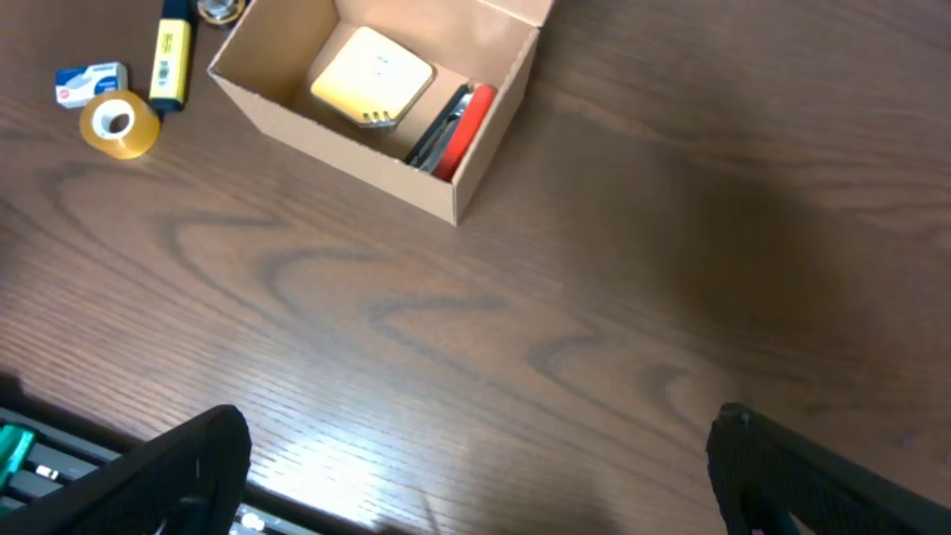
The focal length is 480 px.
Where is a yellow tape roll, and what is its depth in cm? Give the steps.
Location: (121, 119)
Edge pixels: (102, 150), (137, 97)
Apparent span = √((137 − 102)² + (150 − 97)²) = 64 px
Actual span ≈ 5.3 cm
Distance from the camera = focal length × actual span / apparent span = 480 × 5.3 / 64 = 39.8 cm
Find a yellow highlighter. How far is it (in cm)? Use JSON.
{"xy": [176, 24], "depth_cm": 42.0}
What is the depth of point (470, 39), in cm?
39.2
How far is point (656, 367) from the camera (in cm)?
39.4
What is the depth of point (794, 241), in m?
0.417
